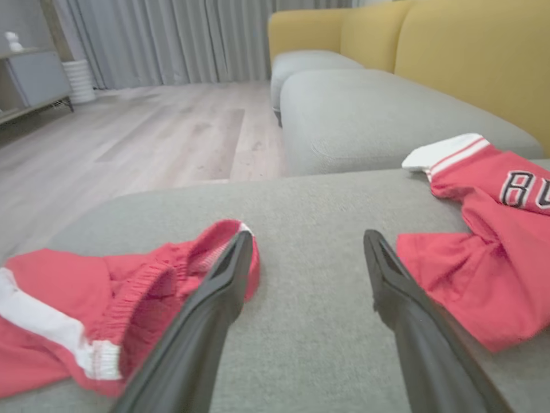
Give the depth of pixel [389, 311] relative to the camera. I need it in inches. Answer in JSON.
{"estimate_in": 3.1}

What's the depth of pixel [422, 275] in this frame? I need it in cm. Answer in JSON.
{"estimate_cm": 20.8}

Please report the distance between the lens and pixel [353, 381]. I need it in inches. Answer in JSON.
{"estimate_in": 6.3}

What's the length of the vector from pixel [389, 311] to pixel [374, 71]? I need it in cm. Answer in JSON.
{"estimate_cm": 148.7}

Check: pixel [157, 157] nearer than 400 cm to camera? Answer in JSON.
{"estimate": true}

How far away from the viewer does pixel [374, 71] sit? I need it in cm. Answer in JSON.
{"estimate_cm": 132.1}

